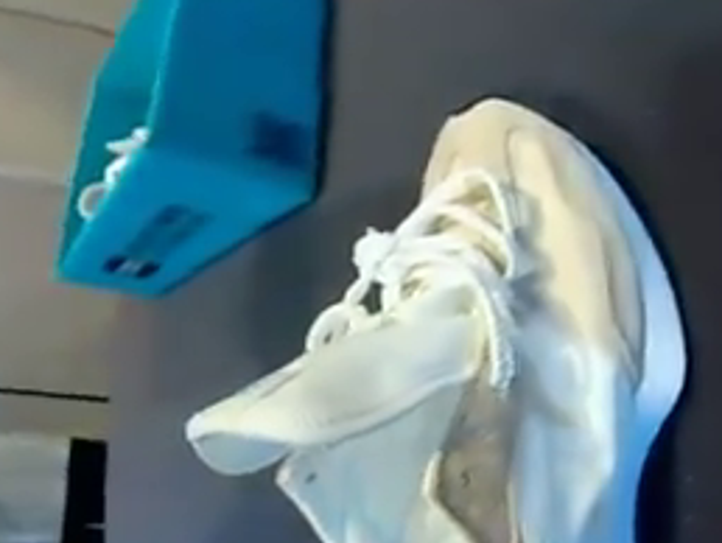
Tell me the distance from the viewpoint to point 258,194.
About 45.6 cm
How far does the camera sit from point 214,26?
About 43.8 cm
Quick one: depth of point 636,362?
About 19.8 cm
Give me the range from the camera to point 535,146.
About 22.8 cm
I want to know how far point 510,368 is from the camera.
About 16.9 cm
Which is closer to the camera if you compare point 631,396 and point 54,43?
Point 631,396
